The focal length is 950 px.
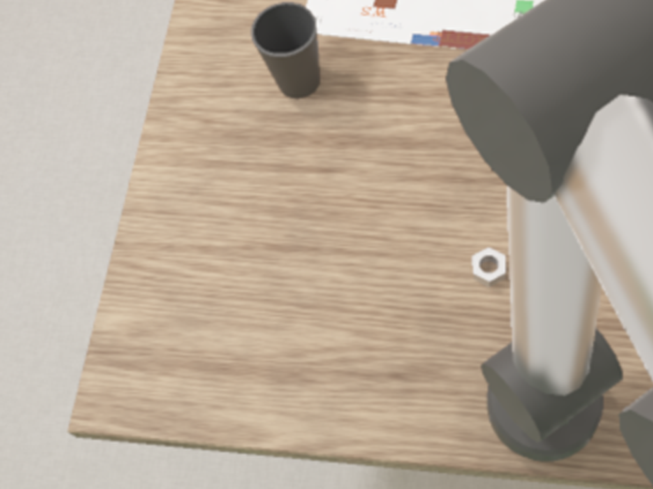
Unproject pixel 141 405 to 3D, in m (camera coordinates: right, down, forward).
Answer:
(-0.186, 0.162, 0.963)

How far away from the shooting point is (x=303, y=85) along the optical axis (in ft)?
3.496

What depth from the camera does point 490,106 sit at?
0.439 metres

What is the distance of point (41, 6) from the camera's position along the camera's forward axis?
7.349ft

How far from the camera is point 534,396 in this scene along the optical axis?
75.9cm

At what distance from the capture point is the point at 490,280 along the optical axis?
37.25 inches

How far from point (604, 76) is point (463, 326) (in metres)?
0.553

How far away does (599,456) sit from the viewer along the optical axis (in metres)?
0.875

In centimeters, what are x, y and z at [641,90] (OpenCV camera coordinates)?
(14.3, -7.0, 42.6)

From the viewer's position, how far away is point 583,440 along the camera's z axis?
2.793 ft

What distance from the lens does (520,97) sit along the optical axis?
41.3 cm

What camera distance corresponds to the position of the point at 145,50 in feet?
7.024

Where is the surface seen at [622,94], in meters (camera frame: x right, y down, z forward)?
(0.134, -0.068, 0.423)
